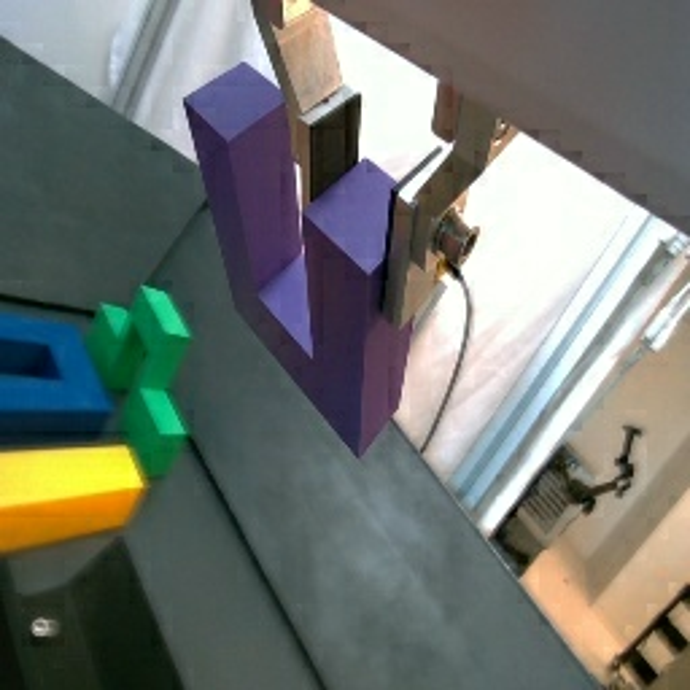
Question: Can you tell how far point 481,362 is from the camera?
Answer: about 0.560m

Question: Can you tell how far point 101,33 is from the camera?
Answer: about 0.921m

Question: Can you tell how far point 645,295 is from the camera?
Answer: about 0.464m

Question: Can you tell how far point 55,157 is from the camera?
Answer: about 0.483m

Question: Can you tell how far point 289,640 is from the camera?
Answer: about 0.402m

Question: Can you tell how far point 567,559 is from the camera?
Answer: about 3.109m

